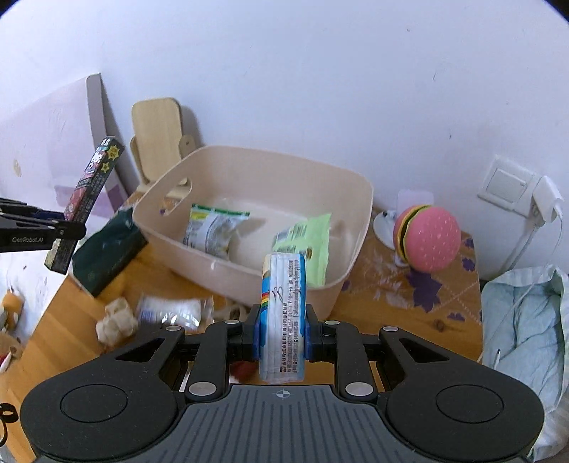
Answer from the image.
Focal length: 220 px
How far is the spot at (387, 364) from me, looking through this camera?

7.0 cm

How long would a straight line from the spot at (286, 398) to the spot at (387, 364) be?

4.6 cm

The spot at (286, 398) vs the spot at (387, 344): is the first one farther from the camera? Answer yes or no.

No

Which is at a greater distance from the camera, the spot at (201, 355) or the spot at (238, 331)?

The spot at (238, 331)

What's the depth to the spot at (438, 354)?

6.1 cm

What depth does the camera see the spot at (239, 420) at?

4.1 cm

